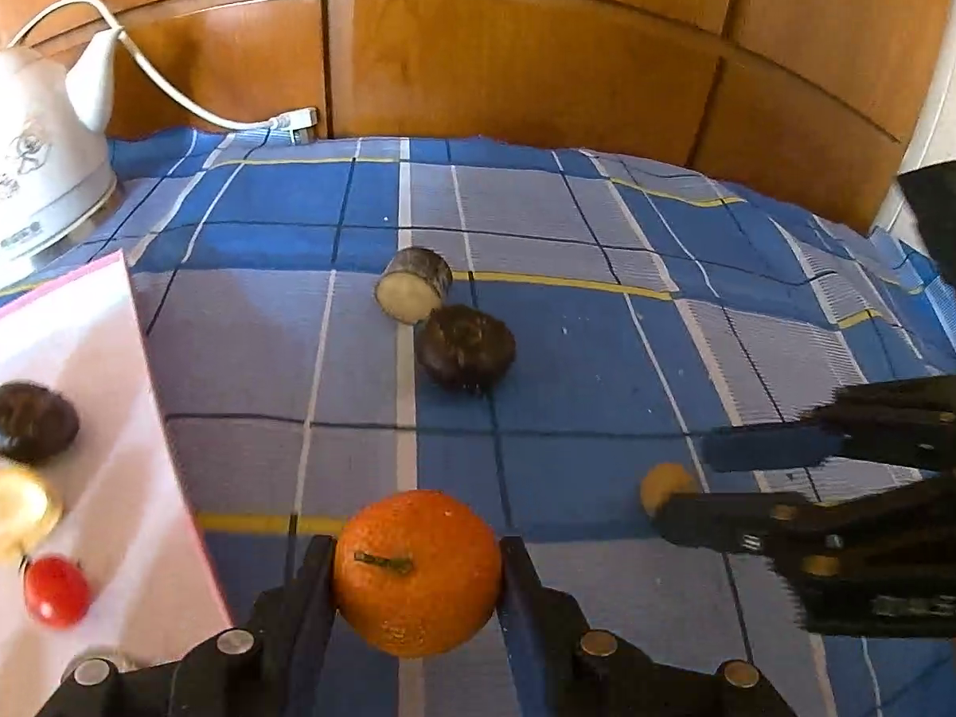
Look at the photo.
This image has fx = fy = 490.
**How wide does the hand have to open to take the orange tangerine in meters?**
Approx. 0.036 meters

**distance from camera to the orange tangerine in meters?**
Approx. 0.095 meters

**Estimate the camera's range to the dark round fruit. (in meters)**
Approx. 0.203 meters

